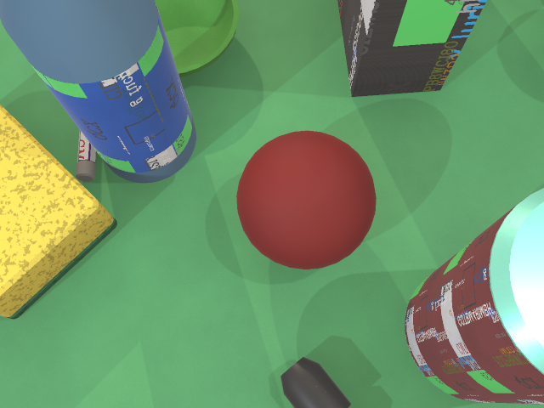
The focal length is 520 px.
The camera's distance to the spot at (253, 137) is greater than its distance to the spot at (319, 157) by 3.0 in.
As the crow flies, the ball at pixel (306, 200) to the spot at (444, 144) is 4.7 in.
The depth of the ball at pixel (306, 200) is 8.7 in.
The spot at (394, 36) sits 10.2 in from the camera.
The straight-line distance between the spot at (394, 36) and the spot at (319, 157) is 3.2 in.
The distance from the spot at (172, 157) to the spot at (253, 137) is 2.0 in.
